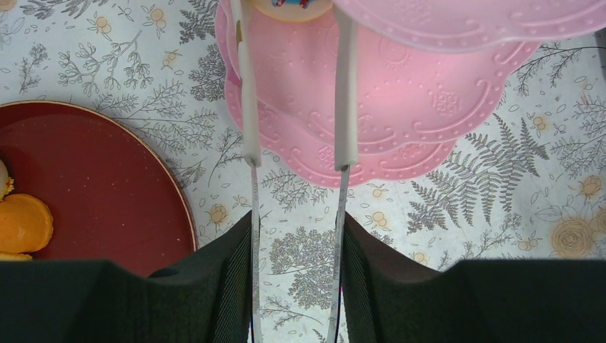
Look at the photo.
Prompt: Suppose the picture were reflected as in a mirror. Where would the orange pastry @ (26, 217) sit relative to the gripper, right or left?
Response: right

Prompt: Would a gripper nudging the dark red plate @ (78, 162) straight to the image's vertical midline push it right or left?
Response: right

